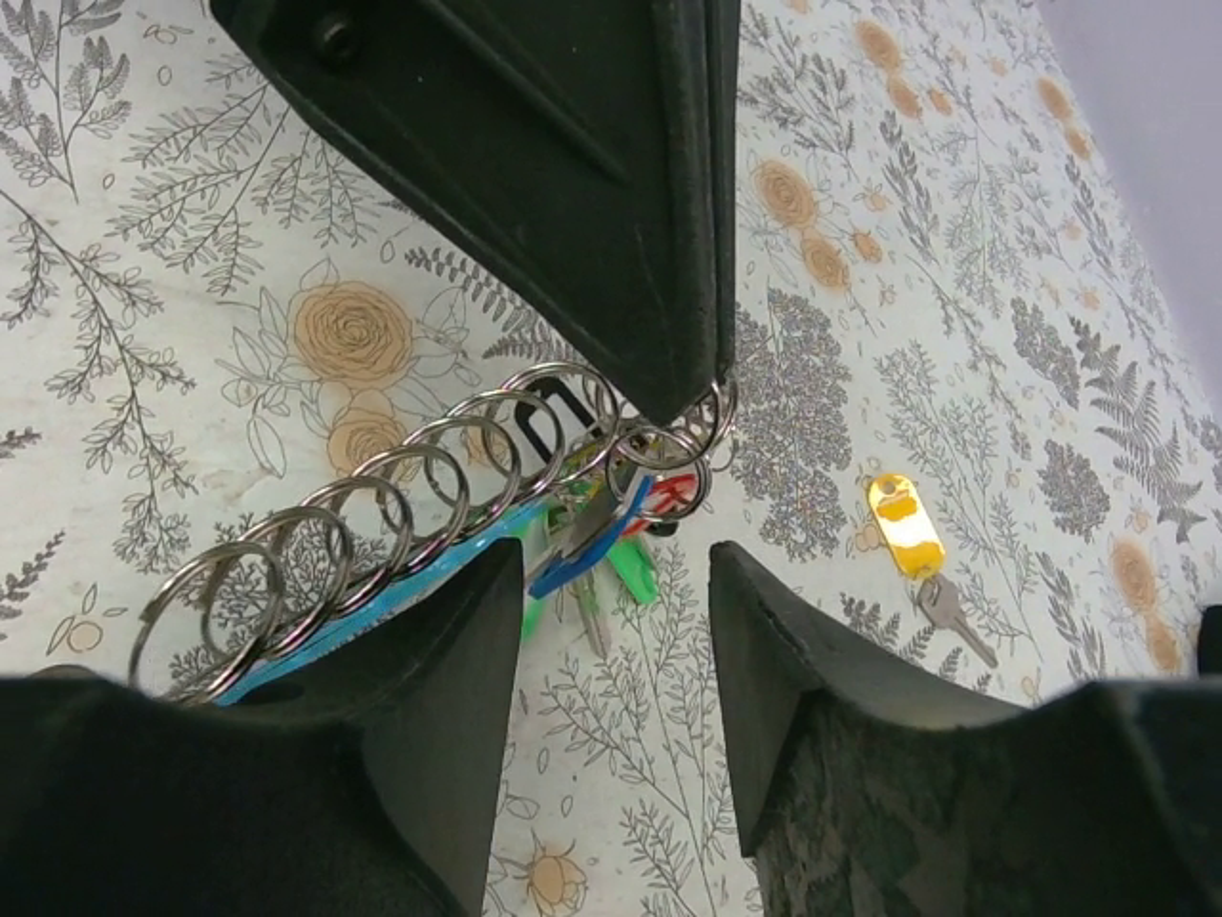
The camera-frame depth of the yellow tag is thirty-three centimetres.
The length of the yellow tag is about five centimetres.
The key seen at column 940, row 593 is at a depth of thirty-three centimetres.
